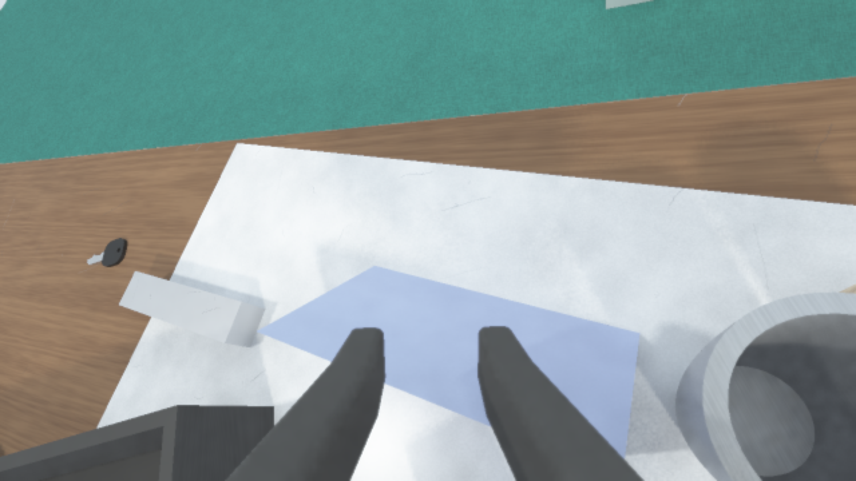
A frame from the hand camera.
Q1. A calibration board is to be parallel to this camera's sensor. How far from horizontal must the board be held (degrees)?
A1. 31°

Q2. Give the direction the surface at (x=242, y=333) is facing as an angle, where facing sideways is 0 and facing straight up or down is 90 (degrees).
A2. 0°

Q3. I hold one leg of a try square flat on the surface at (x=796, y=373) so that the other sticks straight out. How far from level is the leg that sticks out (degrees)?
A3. 6°

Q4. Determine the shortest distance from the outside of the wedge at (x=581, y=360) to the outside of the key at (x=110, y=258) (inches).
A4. 9.0 in

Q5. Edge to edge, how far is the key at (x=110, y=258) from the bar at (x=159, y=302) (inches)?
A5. 2.2 in

